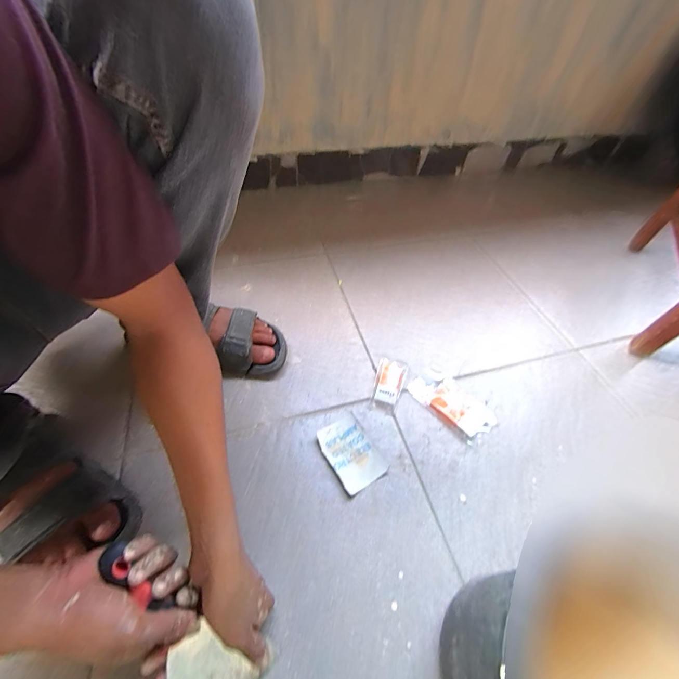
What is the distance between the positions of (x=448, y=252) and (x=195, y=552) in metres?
0.765

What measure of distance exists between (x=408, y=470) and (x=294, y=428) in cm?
18.0

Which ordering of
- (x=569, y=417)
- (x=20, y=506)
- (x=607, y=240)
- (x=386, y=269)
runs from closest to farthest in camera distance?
1. (x=20, y=506)
2. (x=569, y=417)
3. (x=386, y=269)
4. (x=607, y=240)

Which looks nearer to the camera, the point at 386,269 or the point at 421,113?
the point at 386,269

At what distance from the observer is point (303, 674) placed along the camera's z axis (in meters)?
0.313

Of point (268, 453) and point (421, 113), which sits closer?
point (268, 453)

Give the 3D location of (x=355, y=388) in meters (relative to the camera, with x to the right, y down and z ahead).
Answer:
(0.027, 0.084, 0.527)

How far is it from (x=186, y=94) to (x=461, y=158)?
3.487 ft

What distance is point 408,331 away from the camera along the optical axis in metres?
0.609

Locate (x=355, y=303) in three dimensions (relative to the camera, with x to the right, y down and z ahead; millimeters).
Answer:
(35, -75, 650)

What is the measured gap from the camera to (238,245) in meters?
0.778

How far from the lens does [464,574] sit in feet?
1.214

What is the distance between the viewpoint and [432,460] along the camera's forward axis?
0.455 m

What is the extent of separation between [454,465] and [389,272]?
44.1 cm

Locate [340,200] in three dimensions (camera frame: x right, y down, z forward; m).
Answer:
(0.004, -0.424, 0.939)

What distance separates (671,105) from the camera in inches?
41.89

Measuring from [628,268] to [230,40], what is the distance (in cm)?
99.6

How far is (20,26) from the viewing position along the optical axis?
0.441 feet

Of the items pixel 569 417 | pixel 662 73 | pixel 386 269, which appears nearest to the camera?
pixel 569 417

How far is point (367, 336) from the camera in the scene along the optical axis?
0.593 metres

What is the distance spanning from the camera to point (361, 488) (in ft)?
1.373

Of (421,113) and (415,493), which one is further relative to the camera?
(421,113)

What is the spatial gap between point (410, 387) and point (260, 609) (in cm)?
34.9
